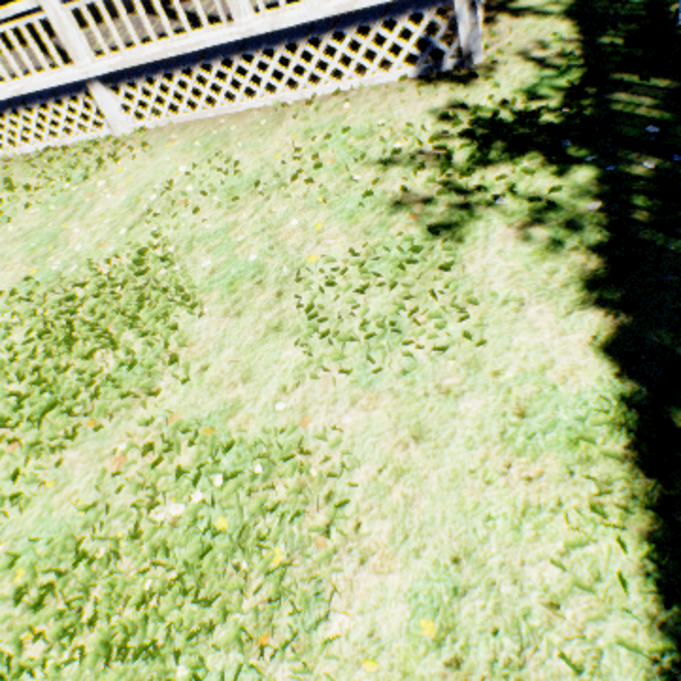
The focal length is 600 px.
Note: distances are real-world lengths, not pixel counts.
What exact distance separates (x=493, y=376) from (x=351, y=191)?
8.44 feet

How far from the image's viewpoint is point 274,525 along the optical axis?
146 inches

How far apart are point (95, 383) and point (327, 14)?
4674 millimetres

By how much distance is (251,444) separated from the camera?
409cm

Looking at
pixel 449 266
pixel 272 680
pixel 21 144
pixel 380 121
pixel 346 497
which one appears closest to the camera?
pixel 272 680

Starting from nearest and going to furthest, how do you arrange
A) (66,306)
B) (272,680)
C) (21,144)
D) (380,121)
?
(272,680) < (66,306) < (380,121) < (21,144)

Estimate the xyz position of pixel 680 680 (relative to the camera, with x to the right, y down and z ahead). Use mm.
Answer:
(1355, 1356, 2826)

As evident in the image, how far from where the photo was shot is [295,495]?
150 inches

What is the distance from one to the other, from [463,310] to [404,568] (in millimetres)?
1835

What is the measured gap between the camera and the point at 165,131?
8.03 m

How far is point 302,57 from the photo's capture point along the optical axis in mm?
8373

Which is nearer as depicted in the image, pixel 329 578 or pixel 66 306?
pixel 329 578

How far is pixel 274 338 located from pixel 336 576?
189cm

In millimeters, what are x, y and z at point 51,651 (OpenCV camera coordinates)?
(-1681, 1778, 3537)

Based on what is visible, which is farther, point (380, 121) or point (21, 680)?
point (380, 121)

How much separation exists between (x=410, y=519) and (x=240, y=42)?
19.9 ft

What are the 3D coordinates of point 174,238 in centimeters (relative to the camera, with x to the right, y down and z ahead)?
(-175, -108, 609)

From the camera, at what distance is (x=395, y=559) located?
341cm

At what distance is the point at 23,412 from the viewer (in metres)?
4.94

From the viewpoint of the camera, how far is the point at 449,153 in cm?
571

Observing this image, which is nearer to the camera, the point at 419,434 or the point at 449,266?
the point at 419,434

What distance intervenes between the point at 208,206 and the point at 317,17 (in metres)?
2.48

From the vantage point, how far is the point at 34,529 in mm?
4126
